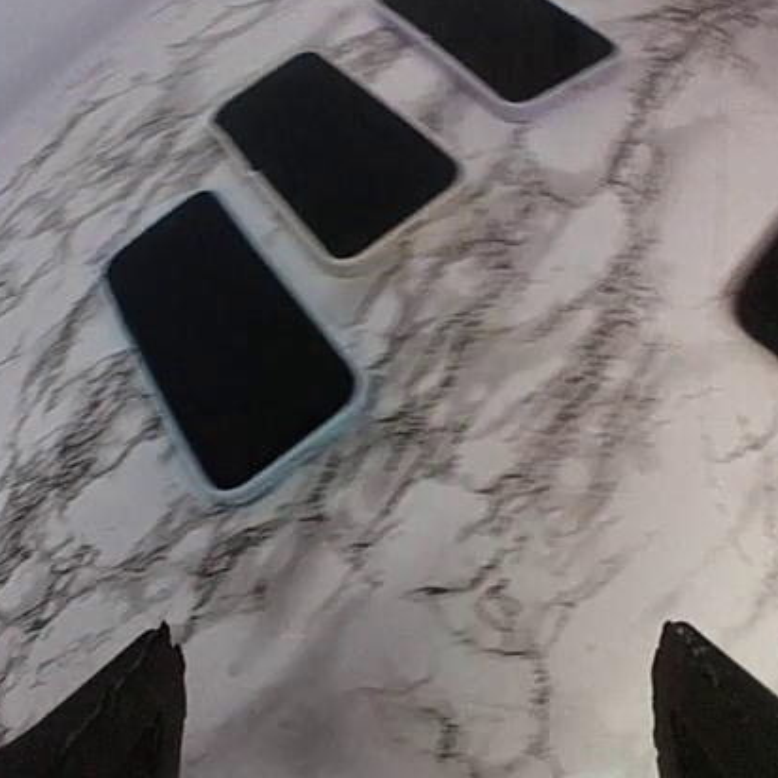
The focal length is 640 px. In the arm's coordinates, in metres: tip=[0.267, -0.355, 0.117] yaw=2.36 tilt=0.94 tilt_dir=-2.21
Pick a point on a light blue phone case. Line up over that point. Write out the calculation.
Light blue phone case: at (270, 476)
Spot straight below the gripper: (485, 659)
Offset right in the image ≈ -0.075 m
Offset up in the image ≈ 0.065 m
Image right, in the arm's axes = (cos(yaw), sin(yaw)) = (cos(2.36), sin(2.36)) = (-0.710, 0.704)
Image up, in the arm's axes = (-sin(yaw), cos(yaw)) = (-0.704, -0.710)
Move = offset right × image right + offset up × image up = -0.075 × (-0.710, 0.704) + 0.065 × (-0.704, -0.710) = (0.007, -0.099) m
New position = tip + move = (0.267, -0.355) + (0.007, -0.099) = (0.274, -0.454) m
Distance to move = √(0.007² + (-0.099)²) = 0.099 m
Already lined up (within 0.02 m)? 0.099 ≥ 0.02, so no
